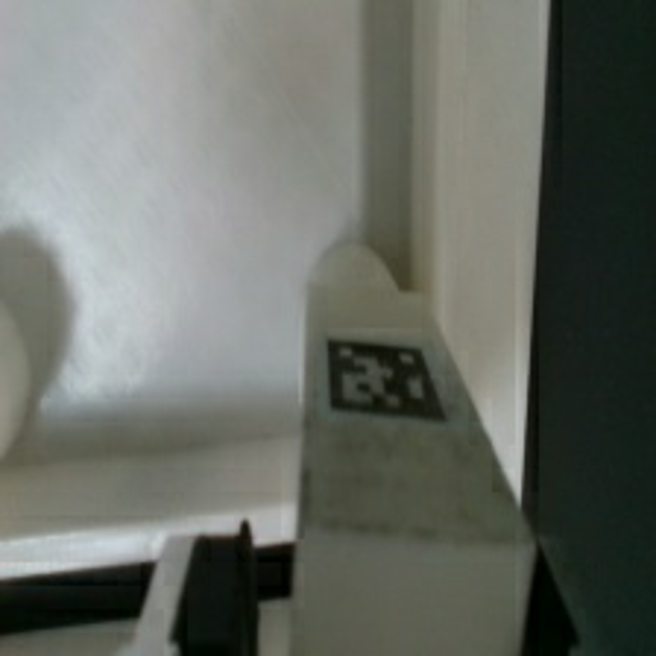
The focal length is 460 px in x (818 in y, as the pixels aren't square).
Need the closer of the leg at pixel <396, 411> and the spot at pixel <279, 218> to the camera.
Answer: The leg at pixel <396, 411>
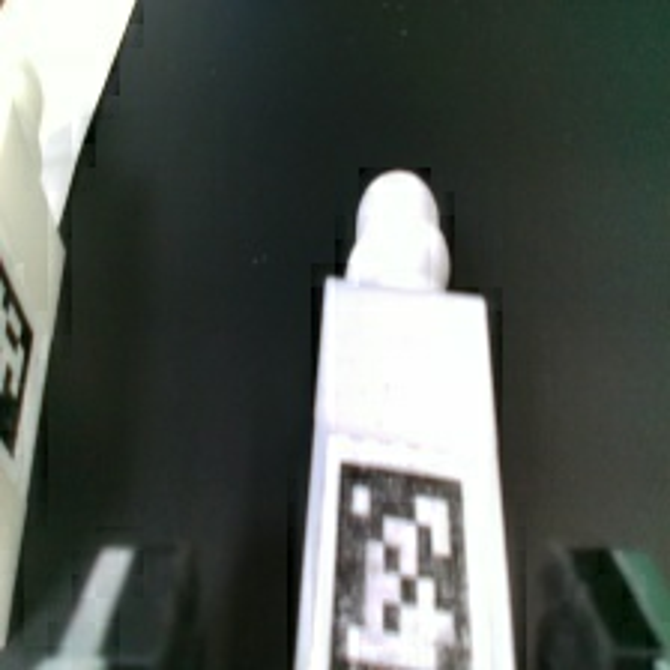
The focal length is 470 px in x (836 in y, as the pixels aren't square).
Need the closer of the rounded peg at pixel <405, 216> and the spot at pixel <157, 109> to the camera.
Answer: The rounded peg at pixel <405, 216>
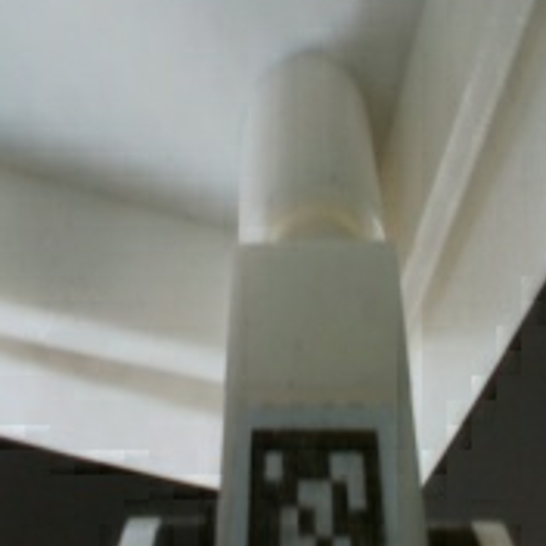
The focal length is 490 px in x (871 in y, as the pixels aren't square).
Need the closer of the spot at pixel <128, 299> and the spot at pixel <525, 110> to the camera.
Answer: The spot at pixel <525, 110>
